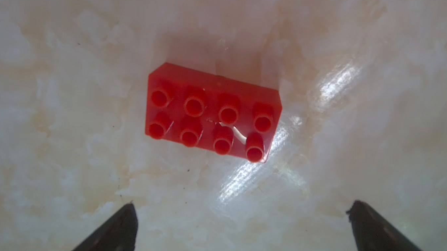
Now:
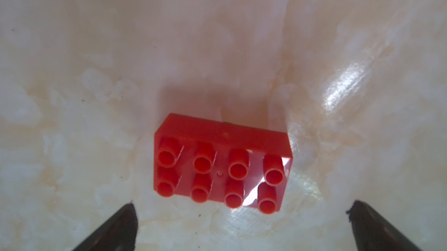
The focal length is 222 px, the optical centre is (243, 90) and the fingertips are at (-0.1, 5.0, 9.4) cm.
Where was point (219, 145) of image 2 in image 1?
[212, 90]
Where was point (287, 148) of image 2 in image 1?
[277, 102]
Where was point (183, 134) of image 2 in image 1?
[177, 77]
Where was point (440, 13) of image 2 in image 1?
out of view
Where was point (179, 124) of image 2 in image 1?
[173, 70]
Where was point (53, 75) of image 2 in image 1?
[49, 15]
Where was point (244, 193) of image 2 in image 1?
[233, 139]
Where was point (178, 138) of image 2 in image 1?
[172, 81]
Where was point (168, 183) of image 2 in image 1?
[160, 125]
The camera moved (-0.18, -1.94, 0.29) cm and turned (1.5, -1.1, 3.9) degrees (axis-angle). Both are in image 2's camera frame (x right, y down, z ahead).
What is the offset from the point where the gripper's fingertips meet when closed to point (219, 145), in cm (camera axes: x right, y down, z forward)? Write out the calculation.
Same point in image 1: (212, 90)
Lens distortion: small
Corrected for the turn = (212, 90) rotated by (-1.5, 1.1, -3.9) degrees = (217, 98)
Parallax in y = 98 − 145 = -47 px
Pixels from centre = 98 − 90 = 8 px
Depth = (focal length × move down − pixels from centre × move ahead) ÷ parallax = (222 × (-1.94) − 8 × 0.29) ÷ (-47) = (-430.68 − 2.32) ÷ (-47) = -433 ÷ (-47) = 9.2 cm
Right of the camera = (x − centre x) × depth ÷ focal length = (219 − 243) × 9.2 ÷ 222 = -1.0 cm
Down from the camera = (y − centre y) × depth ÷ focal length = (145 − 90) × 9.2 ÷ 222 = 2.3 cm
From the fingertips = (right, down, depth) − fingertips = (-1.0, 2.3, 9.2) − (-0.1, 5.0, 9.4) = (-0.9, -2.7, -0.2) cm
Between the fingers? no
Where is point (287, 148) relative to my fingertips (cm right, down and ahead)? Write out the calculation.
Same point in image 1: (277, 102)
Lens distortion: small
Corrected for the turn = (277, 102) rotated by (-1.5, 1.1, -3.9) degrees = (282, 105)
Parallax in y = 105 − 148 = -43 px
Pixels from centre = 105 − 90 = 15 px
Depth = (focal length × move down − pixels from centre × move ahead) ÷ parallax = (222 × (-1.94) − 15 × 0.29) ÷ (-43) = (-430.68 − 4.35) ÷ (-43) = -435.03 ÷ (-43) = 10.1 cm
Right of the camera = (x − centre x) × depth ÷ focal length = (287 − 243) × 10.1 ÷ 222 = 2.0 cm
Down from the camera = (y − centre y) × depth ÷ focal length = (148 − 90) × 10.1 ÷ 222 = 2.6 cm
From the fingertips = (right, down, depth) − fingertips = (2.0, 2.6, 10.1) − (-0.1, 5.0, 9.4) = (2.1, -2.4, 0.7) cm
Between the fingers? no
